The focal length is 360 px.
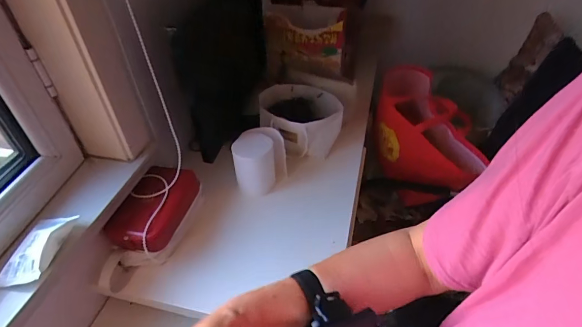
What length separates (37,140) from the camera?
65.3 cm

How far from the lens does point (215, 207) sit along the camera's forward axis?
2.648 ft

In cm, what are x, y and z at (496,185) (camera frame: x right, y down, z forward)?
(16.2, 1.8, 28.3)

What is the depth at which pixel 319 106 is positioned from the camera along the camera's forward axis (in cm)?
98.0

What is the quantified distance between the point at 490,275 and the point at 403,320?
15.8 centimetres

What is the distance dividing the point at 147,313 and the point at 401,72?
0.87 metres

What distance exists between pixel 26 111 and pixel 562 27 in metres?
1.25

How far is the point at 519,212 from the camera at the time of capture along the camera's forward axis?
26.7 cm

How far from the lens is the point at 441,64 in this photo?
1.30 meters

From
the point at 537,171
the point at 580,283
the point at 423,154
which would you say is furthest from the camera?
the point at 423,154

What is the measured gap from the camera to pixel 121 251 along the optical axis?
0.70m

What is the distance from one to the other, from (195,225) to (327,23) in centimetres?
75.1

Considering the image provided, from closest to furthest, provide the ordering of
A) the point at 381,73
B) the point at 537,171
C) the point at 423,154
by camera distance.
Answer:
the point at 537,171 → the point at 423,154 → the point at 381,73

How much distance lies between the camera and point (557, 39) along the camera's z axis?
3.131 feet

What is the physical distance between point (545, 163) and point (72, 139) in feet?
2.51

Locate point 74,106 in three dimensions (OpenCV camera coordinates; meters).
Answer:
(-0.415, -0.109, 0.686)

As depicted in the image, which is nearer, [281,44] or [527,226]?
[527,226]

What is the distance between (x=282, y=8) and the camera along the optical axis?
100.3cm

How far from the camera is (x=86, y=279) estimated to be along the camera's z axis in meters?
0.69

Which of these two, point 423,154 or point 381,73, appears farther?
point 381,73

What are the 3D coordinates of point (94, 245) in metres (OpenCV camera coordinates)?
(-0.379, 0.159, 0.690)

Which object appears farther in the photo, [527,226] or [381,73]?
[381,73]

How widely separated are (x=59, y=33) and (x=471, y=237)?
0.66 metres
